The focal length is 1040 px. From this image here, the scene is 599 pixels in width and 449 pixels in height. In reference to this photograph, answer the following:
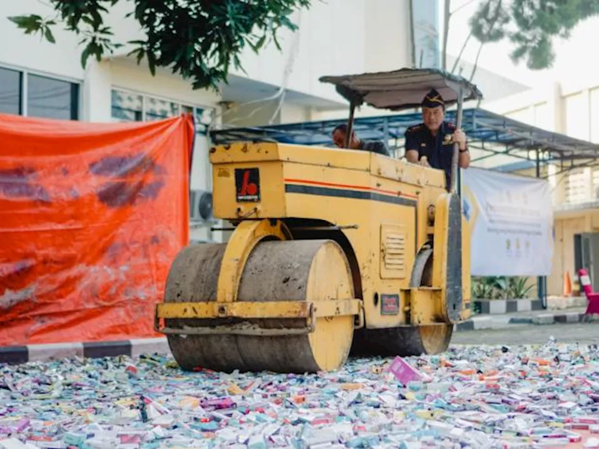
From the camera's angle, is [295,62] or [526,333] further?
[295,62]

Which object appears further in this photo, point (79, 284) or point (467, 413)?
point (79, 284)

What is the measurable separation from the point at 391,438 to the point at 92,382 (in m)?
3.14

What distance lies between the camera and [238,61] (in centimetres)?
695

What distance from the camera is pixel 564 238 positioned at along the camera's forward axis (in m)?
31.7

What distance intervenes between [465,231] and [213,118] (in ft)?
32.7

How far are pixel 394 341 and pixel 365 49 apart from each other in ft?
50.2

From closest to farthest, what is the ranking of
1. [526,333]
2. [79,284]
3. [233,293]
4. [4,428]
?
[4,428], [233,293], [79,284], [526,333]

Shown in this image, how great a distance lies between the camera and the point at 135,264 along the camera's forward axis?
988 cm

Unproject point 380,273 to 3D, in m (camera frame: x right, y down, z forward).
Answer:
(0.62, 0.37, 7.88)

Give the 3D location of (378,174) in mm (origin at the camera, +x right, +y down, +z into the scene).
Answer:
(603, -382, 7878)

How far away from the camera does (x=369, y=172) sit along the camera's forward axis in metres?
7.77

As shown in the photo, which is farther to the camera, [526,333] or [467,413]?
[526,333]

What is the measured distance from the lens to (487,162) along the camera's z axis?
32495 millimetres

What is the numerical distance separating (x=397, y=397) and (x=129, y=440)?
1867 millimetres

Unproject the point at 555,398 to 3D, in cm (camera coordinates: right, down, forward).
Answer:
(144, 98, 584)

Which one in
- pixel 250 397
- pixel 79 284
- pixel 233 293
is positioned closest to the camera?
pixel 250 397

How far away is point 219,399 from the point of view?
581 centimetres

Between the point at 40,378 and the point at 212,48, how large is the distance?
300 cm

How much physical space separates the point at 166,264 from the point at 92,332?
104 centimetres

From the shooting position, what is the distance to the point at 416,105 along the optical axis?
9.51 m

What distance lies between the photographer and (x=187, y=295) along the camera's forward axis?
23.9ft

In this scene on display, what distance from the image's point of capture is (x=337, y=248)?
7.33 metres
